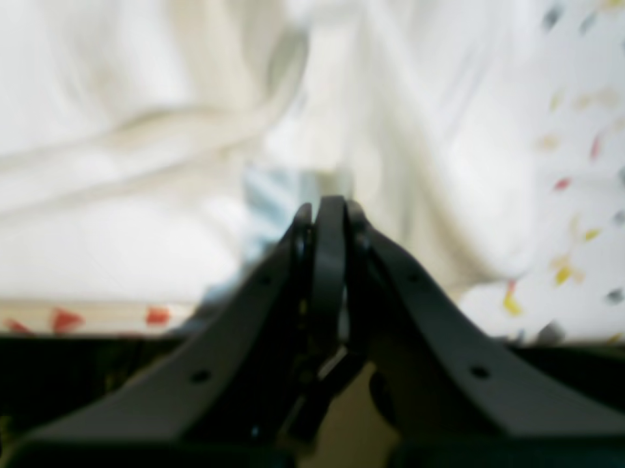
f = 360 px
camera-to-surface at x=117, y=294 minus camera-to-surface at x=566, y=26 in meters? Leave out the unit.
-0.038

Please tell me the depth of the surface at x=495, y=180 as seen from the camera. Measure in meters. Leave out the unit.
0.144

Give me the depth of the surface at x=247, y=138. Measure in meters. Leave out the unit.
0.127

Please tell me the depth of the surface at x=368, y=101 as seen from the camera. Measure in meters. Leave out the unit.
0.136

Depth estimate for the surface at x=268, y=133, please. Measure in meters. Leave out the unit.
0.128

